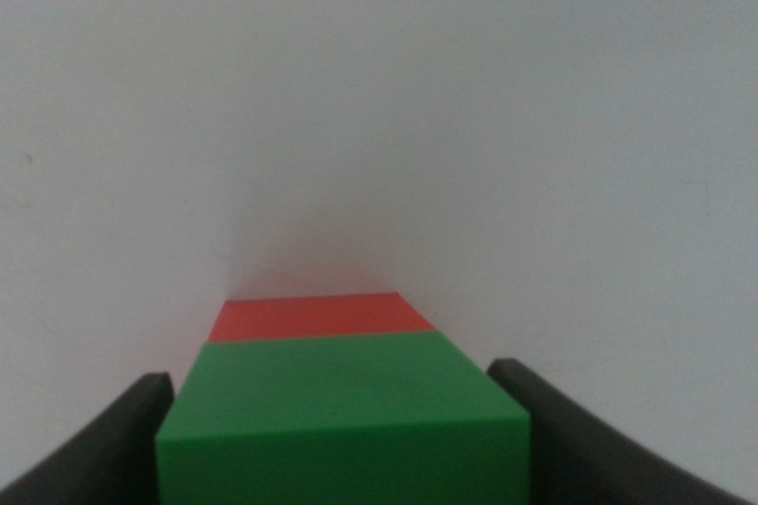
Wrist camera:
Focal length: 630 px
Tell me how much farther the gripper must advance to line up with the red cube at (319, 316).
1.5 in
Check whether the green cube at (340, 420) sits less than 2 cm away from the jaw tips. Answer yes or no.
No
